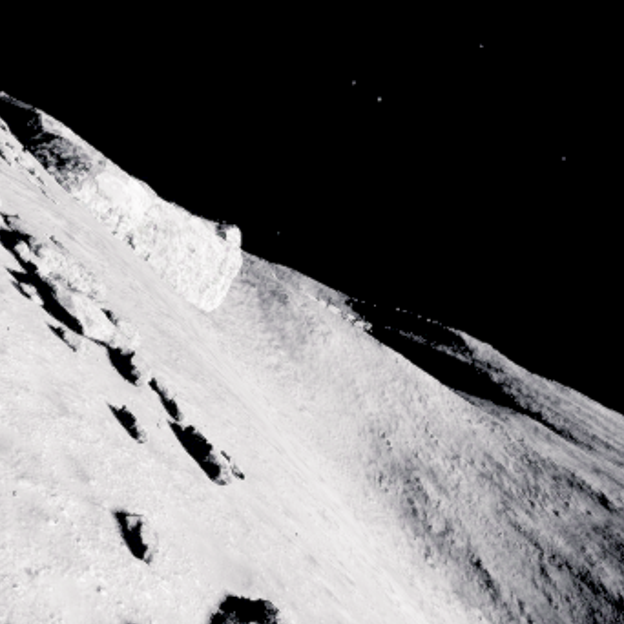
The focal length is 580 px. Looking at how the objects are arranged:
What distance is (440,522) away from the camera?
50757mm

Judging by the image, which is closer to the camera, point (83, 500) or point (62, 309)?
point (83, 500)

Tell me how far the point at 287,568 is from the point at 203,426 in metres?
4.16

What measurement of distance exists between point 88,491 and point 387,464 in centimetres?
5073

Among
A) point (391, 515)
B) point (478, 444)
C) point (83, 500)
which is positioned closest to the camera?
point (83, 500)

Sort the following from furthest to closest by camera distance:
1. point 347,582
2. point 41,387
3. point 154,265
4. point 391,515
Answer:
point 391,515, point 154,265, point 347,582, point 41,387

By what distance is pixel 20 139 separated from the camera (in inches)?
1429

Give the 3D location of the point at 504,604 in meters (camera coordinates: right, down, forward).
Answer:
(13.74, 20.36, 44.59)

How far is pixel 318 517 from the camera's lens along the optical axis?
717 inches

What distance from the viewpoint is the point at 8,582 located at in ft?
13.9

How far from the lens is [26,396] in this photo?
273 inches

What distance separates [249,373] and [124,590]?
40514 mm

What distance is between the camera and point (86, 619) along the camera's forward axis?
4.65m

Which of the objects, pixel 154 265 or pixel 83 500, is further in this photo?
pixel 154 265

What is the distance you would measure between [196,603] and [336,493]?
3266 centimetres

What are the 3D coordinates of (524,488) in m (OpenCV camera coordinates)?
(24.25, 19.45, 69.40)

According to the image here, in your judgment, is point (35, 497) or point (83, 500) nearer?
point (35, 497)

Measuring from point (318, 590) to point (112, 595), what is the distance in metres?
6.99

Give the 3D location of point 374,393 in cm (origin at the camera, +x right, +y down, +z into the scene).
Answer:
(727, 880, 6861)

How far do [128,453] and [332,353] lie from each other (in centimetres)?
6130

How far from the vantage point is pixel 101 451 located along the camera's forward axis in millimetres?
7535

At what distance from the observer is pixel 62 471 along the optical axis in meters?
6.21

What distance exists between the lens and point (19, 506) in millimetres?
5064
